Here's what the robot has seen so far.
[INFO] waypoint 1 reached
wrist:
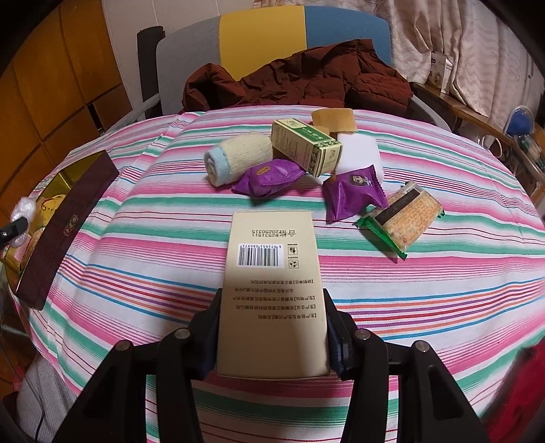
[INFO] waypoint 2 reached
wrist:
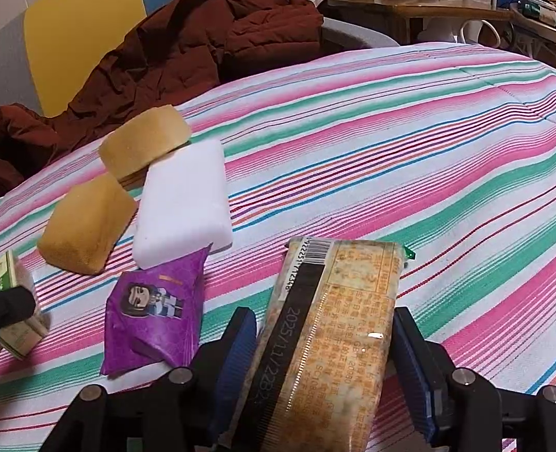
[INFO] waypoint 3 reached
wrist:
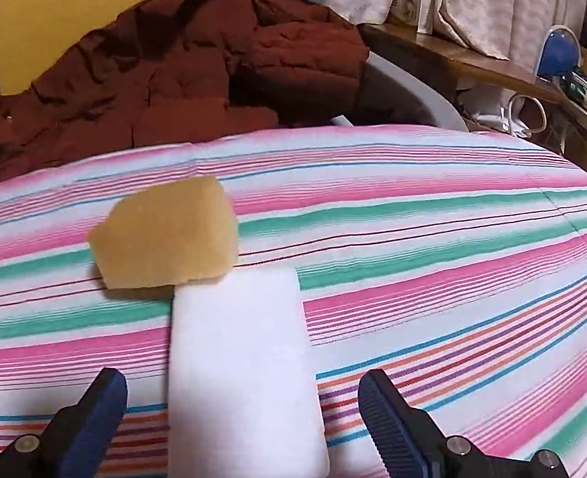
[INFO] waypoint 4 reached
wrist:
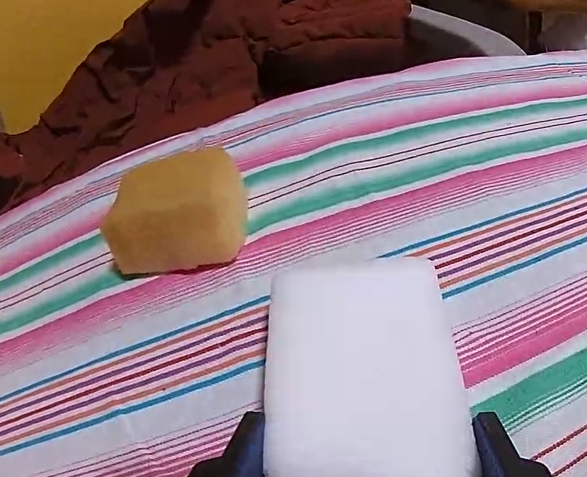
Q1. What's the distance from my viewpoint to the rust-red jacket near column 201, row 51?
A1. Around 28.0 inches

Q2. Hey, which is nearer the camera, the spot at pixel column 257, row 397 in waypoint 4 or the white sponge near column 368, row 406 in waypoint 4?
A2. The white sponge near column 368, row 406 in waypoint 4

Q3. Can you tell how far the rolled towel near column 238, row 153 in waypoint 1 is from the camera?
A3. Around 7.4 inches

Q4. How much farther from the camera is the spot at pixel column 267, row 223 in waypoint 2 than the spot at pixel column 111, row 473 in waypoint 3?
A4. 3.0 inches

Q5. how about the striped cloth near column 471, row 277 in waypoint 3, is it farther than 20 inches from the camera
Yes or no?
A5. No

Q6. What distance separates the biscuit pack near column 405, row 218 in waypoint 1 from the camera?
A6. Around 6.4 inches

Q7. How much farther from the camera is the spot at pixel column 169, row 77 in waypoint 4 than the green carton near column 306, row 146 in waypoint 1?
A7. 22.0 inches

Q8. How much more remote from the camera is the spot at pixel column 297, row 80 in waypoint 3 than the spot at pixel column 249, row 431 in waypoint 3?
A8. Around 17.7 inches

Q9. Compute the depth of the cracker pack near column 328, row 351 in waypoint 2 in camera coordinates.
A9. Around 3.9 inches

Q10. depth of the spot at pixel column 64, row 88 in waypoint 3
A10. Around 21.1 inches

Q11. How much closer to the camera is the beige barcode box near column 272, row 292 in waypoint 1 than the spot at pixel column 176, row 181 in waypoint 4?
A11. 3.8 inches

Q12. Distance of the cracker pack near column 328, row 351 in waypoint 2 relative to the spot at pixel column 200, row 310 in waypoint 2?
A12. Around 2.5 inches

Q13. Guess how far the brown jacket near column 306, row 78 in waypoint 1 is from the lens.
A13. Around 25.7 inches

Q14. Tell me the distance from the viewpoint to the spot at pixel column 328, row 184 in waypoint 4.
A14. Around 9.0 inches

